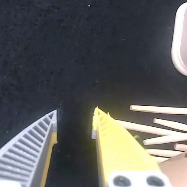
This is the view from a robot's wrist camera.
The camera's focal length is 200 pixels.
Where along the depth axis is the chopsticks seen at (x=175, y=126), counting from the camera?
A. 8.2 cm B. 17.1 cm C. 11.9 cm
B
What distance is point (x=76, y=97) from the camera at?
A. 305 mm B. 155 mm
B
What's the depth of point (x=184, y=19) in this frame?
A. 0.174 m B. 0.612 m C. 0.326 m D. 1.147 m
A
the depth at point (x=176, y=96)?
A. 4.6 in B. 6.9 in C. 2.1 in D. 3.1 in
B
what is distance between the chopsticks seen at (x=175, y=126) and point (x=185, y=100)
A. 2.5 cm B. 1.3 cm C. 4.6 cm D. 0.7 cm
A
